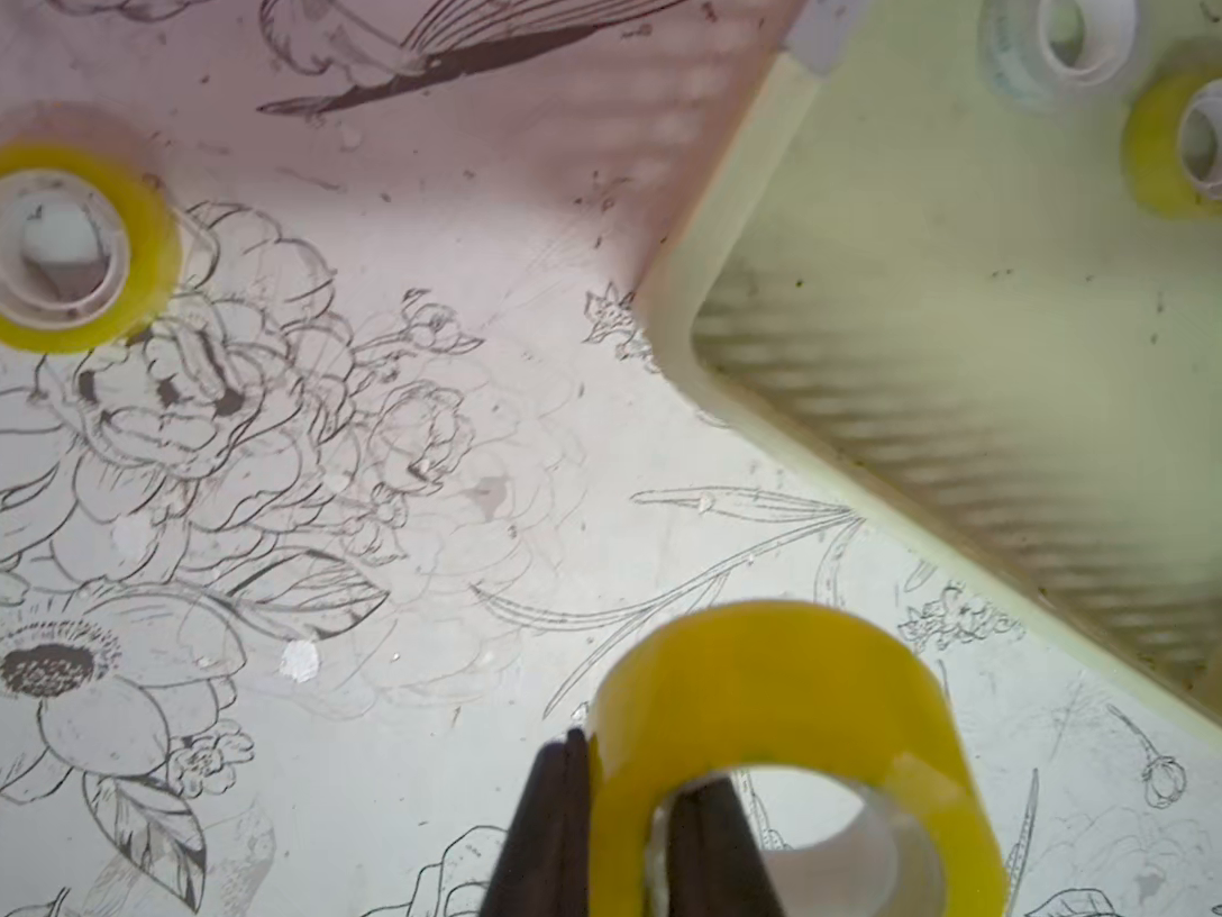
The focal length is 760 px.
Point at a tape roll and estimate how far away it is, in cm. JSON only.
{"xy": [58, 248], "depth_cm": 19.8}
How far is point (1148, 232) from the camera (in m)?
0.262
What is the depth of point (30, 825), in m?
0.214
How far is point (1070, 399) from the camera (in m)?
0.264
